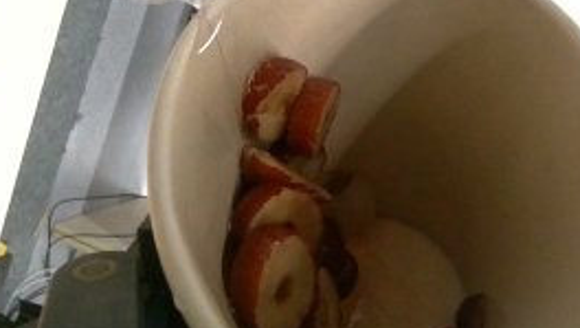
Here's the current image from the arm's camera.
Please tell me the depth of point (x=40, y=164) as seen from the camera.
1.45 meters.
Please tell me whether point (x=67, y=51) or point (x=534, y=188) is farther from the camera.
Point (x=67, y=51).
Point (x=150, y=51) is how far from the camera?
1.76 meters.
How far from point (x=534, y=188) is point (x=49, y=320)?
0.09 meters.
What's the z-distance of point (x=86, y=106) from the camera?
1.54 meters.
